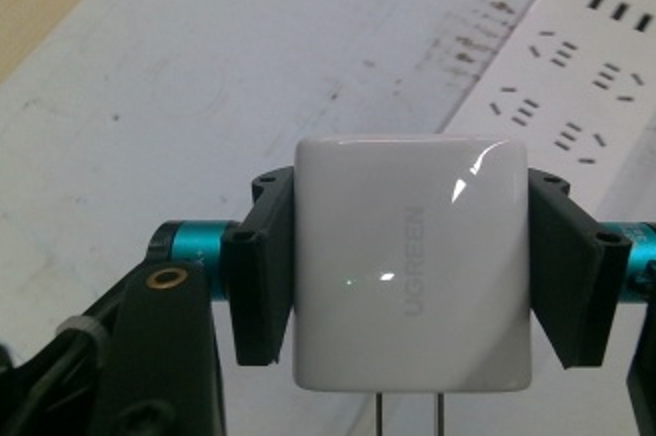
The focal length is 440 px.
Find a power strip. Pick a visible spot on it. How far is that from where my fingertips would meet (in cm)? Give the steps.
Where the fingertips would meet: pixel (403, 224), depth: about 11.4 cm
Power strip: pixel (577, 81), depth: about 23.4 cm
Forward = object depth - fingertip depth = 23.4 - 11.4 = 12.0 cm
Right of the fingertips: about 10.5 cm
Down from the fingertips: about -7.0 cm
Distance = sqrt(forward^2 + right^2 + down^2) = sqrt(12.0^2 + 10.5^2 + (-7.0)^2) = 17.4 cm
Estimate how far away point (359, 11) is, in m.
0.294
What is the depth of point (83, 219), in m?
0.271
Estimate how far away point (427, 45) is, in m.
0.282
